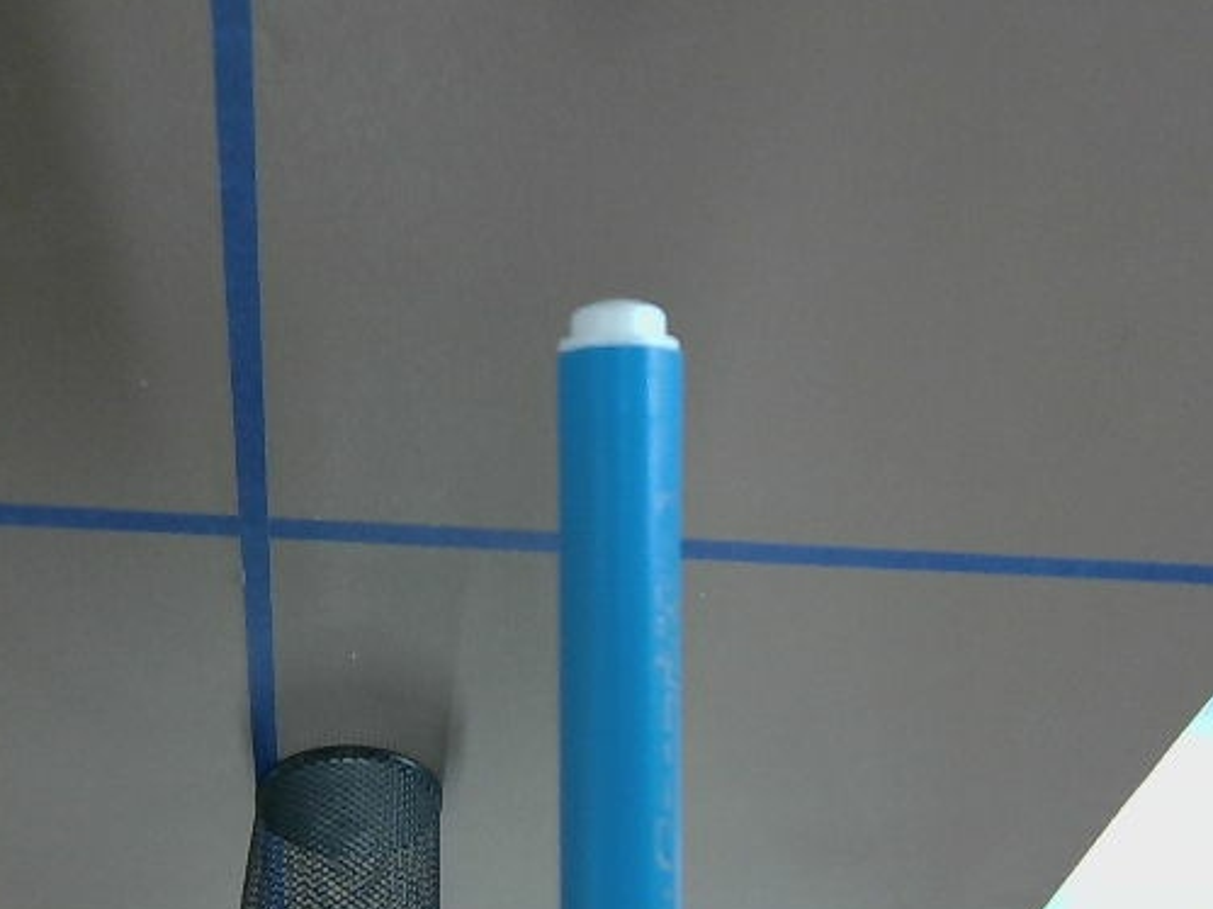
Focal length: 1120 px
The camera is 290 millimeters above the table.
